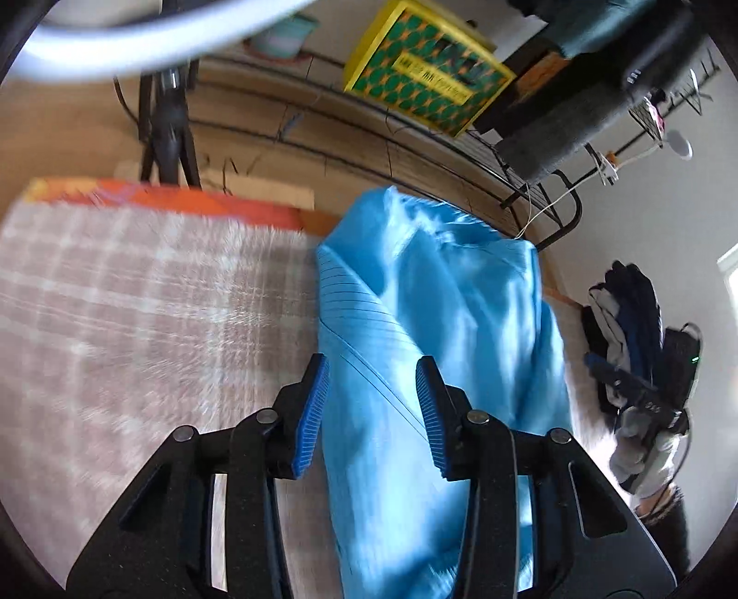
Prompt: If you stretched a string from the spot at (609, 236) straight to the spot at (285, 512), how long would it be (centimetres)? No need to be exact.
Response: 157

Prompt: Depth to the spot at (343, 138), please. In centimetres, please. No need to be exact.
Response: 79

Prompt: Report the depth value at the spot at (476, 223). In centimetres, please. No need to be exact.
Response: 30

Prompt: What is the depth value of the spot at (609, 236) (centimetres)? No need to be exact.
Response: 101

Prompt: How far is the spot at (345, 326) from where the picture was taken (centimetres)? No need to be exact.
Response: 16

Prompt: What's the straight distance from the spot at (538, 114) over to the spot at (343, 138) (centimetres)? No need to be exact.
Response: 57

